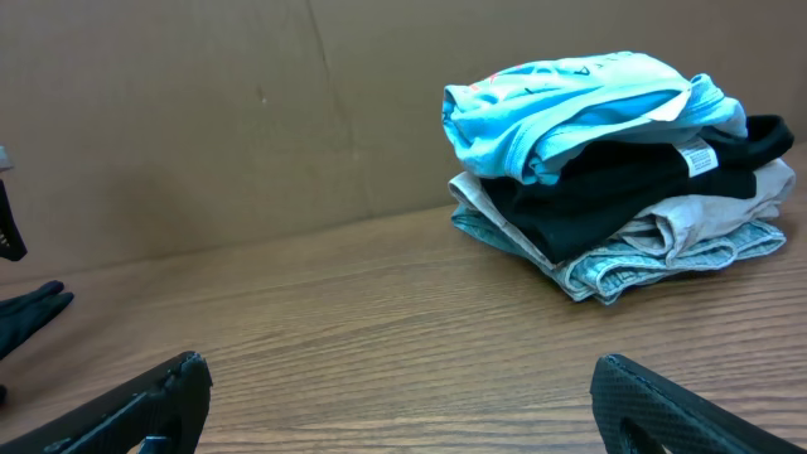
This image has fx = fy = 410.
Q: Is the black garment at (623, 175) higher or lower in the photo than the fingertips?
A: In the photo, the black garment at (623, 175) appears higher than the fingertips.
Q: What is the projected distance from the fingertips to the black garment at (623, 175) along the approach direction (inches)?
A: Around 9.5 in forward.
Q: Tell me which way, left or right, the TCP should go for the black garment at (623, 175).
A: right
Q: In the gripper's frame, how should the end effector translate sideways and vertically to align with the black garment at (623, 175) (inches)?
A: Shift 7.0 in right and 1.1 in down.
